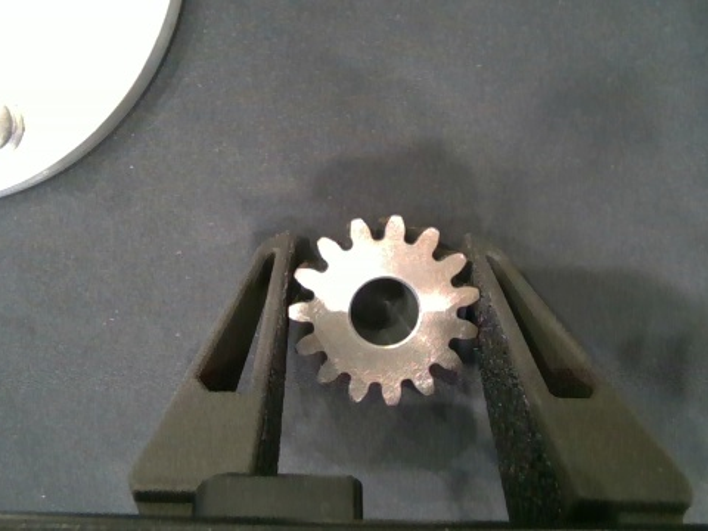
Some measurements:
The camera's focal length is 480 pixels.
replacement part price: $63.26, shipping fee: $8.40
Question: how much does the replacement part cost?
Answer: the replacement part costs $63.26.

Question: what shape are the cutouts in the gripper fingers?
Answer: roughly triangular, long and tapered

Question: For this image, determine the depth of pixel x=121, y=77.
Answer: approx. 4.5 inches

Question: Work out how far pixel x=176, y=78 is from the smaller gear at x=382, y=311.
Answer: approx. 3.2 inches

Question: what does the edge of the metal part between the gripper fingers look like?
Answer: ringed with rounded teeth

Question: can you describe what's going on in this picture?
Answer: a metal gear with a hole in the middle sits between two dark gripper fingers. the surface underneath is dark grey, and part of a bright white round object shows in the top left corner.

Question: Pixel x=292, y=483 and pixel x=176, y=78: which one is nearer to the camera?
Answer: pixel x=292, y=483

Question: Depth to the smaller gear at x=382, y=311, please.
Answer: approx. 5.0 inches

